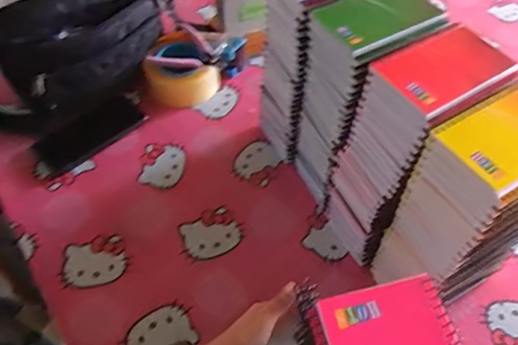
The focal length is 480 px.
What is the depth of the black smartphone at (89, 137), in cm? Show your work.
Edges: (35, 173), (142, 111)
True size across the view ≈ 19.6 cm
Size in pixels = sqrt((142 - 35)^2 + (173 - 111)^2) = 124 px
Distance = focal length * true size / size in pixels = 480 * 19.6 / 124 = 75.9 cm
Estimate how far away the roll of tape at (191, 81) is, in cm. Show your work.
Edges: (159, 39), (212, 96)
True size across the view ≈ 13.3 cm
Size in pixels = sqrt((212 - 159)^2 + (96 - 39)^2) = 78 px
Distance = focal length * true size / size in pixels = 480 * 13.3 / 78 = 81.8 cm
